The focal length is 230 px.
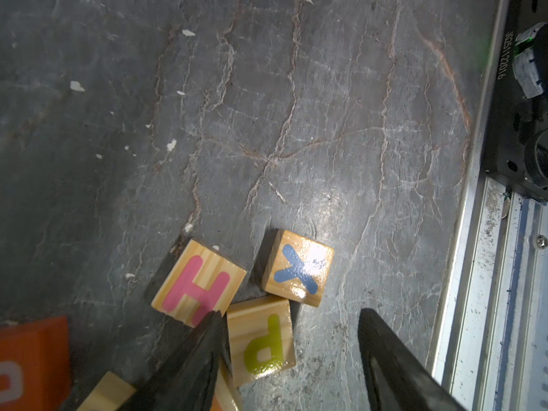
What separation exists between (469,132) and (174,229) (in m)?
0.216

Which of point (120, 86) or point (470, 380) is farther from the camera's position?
point (470, 380)

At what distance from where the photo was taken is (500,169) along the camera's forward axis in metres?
0.156

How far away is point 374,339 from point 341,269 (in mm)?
55

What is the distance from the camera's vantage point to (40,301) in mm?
106

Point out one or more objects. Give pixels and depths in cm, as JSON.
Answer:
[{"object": "floor", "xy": [318, 106], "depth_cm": 13.9}]

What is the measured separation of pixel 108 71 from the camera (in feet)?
0.381

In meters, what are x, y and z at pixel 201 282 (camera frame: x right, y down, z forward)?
(-0.031, 0.032, 0.106)

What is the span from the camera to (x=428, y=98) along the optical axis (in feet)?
0.520

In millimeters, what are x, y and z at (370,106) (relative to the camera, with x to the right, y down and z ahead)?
(65, -62, 147)

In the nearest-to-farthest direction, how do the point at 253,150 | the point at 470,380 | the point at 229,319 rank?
the point at 229,319 < the point at 253,150 < the point at 470,380

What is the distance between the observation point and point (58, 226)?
0.109m

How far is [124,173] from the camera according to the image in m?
0.115

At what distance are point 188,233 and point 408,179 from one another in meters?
0.141

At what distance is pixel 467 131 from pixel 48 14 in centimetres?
26.3

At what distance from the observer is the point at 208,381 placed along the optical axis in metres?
0.090

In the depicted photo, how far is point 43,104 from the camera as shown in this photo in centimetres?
11.0

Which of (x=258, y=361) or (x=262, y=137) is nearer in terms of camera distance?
(x=258, y=361)
